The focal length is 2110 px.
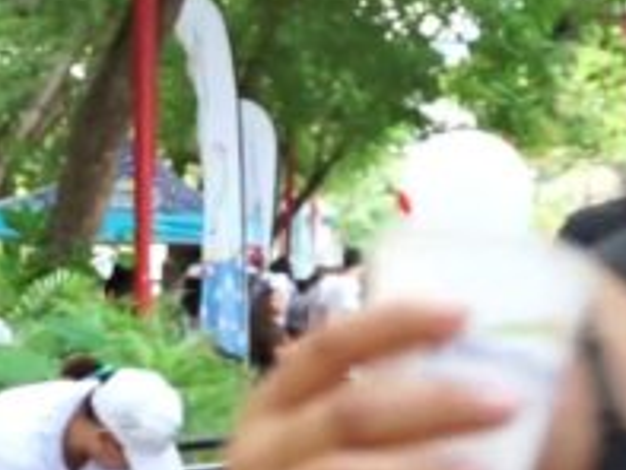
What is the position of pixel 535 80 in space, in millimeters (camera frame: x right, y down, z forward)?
(3312, -2290, 31450)

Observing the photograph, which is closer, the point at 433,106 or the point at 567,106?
the point at 433,106

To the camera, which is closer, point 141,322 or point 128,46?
point 141,322

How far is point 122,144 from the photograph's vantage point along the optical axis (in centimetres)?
1635

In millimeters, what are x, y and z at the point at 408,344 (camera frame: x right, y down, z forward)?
(49, 57, 1091)

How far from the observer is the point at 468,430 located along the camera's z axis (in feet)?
3.55

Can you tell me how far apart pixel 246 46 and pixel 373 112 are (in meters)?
4.20

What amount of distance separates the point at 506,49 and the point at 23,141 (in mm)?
7353

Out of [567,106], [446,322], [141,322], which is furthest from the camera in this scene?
[567,106]

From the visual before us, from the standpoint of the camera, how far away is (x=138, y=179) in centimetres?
1319

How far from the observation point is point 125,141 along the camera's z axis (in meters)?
16.5

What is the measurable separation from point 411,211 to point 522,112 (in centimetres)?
3174

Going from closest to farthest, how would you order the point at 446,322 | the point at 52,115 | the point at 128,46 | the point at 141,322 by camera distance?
the point at 446,322, the point at 141,322, the point at 128,46, the point at 52,115

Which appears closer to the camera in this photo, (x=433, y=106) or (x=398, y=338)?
(x=398, y=338)

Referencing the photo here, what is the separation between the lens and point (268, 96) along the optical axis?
3108 centimetres

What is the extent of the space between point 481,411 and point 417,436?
0.04m

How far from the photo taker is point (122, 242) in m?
26.5

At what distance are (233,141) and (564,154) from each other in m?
38.0

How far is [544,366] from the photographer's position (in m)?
1.13

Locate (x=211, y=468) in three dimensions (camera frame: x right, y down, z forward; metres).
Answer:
(-0.30, 0.69, 6.23)

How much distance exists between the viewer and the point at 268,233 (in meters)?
22.6

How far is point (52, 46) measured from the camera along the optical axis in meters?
29.5

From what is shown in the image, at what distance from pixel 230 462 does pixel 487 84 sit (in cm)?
2974
